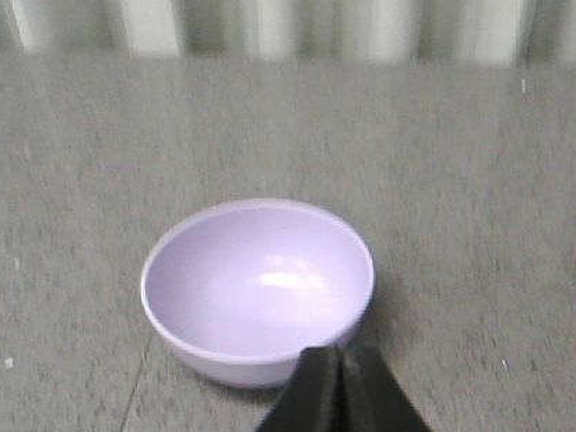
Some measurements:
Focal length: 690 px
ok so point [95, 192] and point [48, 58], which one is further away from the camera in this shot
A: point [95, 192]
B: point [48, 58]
B: point [48, 58]
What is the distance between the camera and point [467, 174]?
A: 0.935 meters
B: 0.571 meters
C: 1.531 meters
B: 0.571 meters
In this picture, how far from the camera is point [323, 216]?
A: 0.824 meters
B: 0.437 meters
B: 0.437 meters
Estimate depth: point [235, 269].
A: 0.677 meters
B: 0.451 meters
B: 0.451 meters
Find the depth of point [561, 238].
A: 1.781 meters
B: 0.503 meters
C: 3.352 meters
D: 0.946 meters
B: 0.503 meters
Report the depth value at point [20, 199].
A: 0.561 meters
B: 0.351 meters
A: 0.561 meters
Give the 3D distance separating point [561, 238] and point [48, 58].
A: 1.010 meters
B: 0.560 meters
B: 0.560 meters
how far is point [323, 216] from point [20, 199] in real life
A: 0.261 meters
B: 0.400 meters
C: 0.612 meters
A: 0.261 meters
